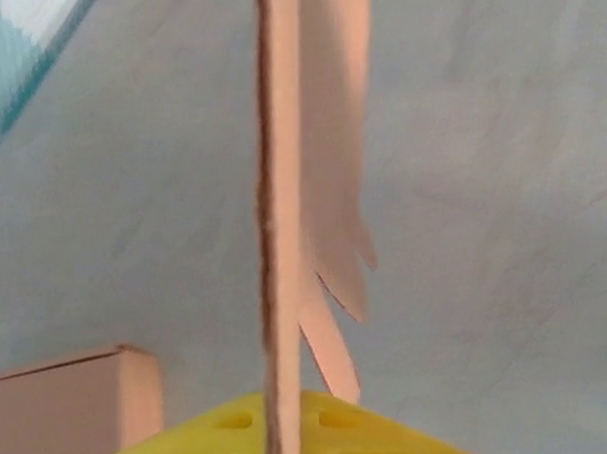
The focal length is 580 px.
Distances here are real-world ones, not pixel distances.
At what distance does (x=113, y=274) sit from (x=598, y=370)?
32.4 cm

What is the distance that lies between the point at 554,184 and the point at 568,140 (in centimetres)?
3.1

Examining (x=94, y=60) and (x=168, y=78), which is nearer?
(x=168, y=78)

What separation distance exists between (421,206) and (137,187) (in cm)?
22.2

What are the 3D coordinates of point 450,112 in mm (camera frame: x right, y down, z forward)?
(99, -78, 392)

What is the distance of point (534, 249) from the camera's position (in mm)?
346

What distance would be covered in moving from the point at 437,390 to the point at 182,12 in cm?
38.2

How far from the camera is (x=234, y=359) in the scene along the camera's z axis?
14.89 inches

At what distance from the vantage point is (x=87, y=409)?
35.0cm

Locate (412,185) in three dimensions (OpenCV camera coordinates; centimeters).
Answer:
(7.1, -2.7, 38.2)

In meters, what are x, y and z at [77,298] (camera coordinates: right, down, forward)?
(-0.172, 0.055, 0.433)

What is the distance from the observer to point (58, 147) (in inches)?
19.56

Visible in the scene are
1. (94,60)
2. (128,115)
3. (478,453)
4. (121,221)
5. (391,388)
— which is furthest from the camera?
(94,60)

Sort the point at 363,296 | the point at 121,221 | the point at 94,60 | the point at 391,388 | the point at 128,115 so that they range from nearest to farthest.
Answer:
the point at 391,388 < the point at 363,296 < the point at 121,221 < the point at 128,115 < the point at 94,60

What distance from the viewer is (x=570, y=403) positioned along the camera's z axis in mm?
312

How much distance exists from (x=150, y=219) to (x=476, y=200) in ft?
0.778

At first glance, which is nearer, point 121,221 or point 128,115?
point 121,221

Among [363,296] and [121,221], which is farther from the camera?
[121,221]

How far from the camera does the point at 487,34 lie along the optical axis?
0.406m

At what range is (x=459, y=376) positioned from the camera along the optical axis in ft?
1.095

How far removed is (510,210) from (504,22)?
0.467ft

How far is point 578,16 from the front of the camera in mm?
389

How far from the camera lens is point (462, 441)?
1.052 ft
